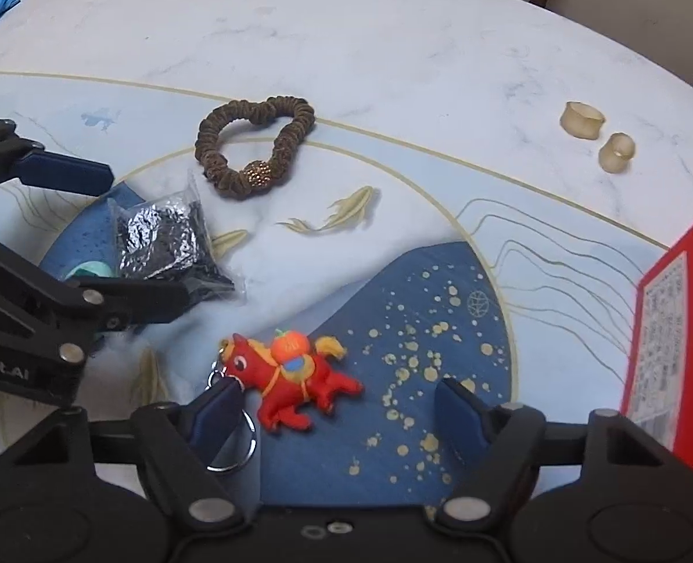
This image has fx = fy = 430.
### What distance separates the point at (x=617, y=440) from the camera?
A: 7.6 centimeters
B: 12.8 centimeters
C: 4.4 centimeters
A

### What distance separates the point at (x=429, y=482) from the camera?
A: 29.8 centimeters
B: 8.3 centimeters
C: 15.8 centimeters
C

### What distance separates the point at (x=434, y=36) from the camera?
A: 44.6 centimeters
B: 31.4 centimeters
B

